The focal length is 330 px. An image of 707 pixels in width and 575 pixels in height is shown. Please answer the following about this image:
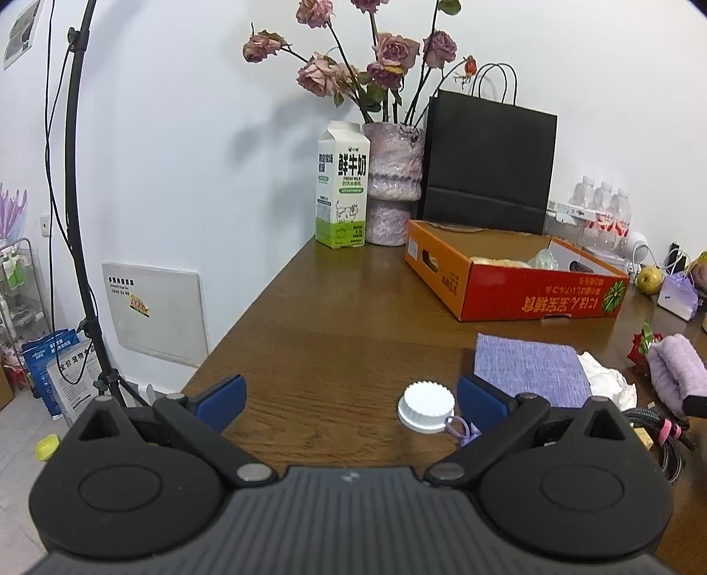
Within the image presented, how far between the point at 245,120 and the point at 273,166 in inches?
5.45

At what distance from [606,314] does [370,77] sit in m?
0.561

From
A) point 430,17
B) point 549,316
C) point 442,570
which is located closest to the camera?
point 442,570

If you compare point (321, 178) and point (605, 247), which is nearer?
point (321, 178)

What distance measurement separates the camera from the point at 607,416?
72mm

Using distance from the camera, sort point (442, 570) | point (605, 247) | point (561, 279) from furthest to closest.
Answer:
1. point (605, 247)
2. point (561, 279)
3. point (442, 570)

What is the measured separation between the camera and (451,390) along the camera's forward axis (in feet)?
0.844

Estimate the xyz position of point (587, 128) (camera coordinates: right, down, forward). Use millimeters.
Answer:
(572, -403, 575)

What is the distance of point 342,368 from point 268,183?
1.960 feet

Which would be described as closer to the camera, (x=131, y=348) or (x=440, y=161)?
(x=440, y=161)

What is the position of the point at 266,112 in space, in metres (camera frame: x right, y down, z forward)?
(-0.202, -0.426, 0.671)

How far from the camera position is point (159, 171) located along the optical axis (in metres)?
0.752

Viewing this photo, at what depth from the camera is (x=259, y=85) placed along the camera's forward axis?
0.646 m

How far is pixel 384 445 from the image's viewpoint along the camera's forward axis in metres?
0.201

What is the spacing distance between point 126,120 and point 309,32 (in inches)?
22.94

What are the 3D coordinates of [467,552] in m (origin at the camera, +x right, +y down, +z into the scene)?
(0.018, 0.040, 0.037)

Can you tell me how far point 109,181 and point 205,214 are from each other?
39.2cm

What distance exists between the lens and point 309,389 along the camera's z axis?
249mm

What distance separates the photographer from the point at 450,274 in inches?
15.31

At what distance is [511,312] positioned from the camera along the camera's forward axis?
372 millimetres

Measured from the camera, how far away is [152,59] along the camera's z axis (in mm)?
620

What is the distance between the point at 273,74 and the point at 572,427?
0.824 meters

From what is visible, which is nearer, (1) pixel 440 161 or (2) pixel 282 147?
(1) pixel 440 161
